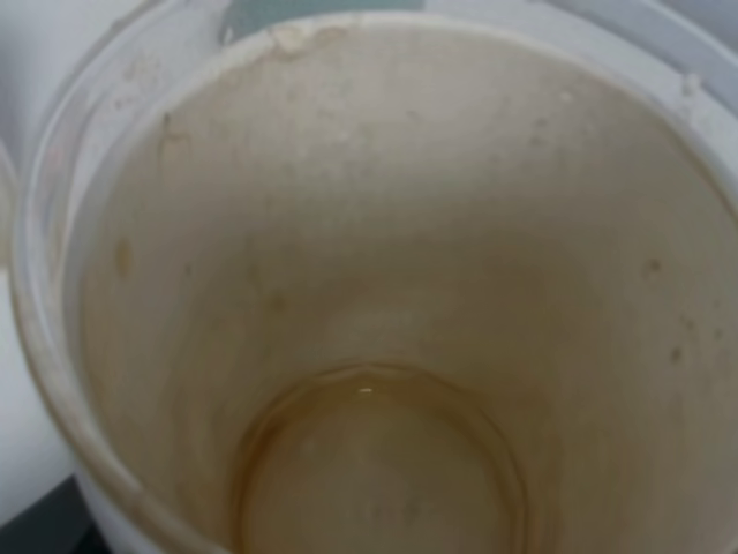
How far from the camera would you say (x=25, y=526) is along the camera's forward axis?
8.1 cm
